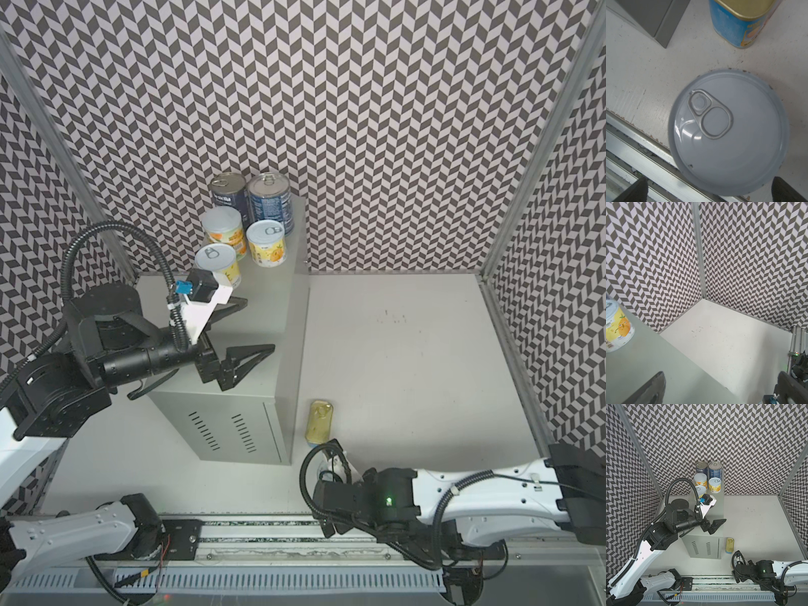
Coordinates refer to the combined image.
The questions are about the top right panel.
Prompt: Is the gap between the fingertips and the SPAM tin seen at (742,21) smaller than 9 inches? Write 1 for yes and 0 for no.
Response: 1

